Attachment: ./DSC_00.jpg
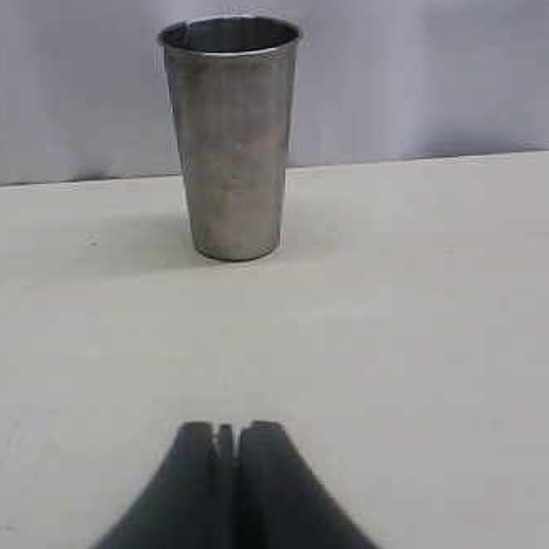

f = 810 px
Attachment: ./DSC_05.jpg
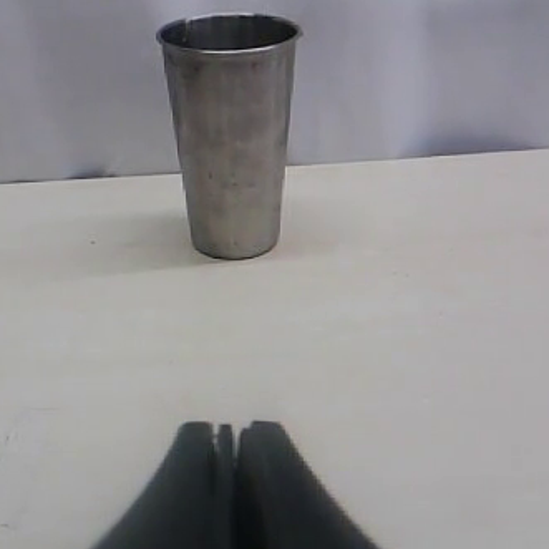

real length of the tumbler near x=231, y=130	16.0 centimetres
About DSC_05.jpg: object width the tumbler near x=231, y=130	7.1 centimetres
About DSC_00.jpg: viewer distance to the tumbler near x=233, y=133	49.3 centimetres
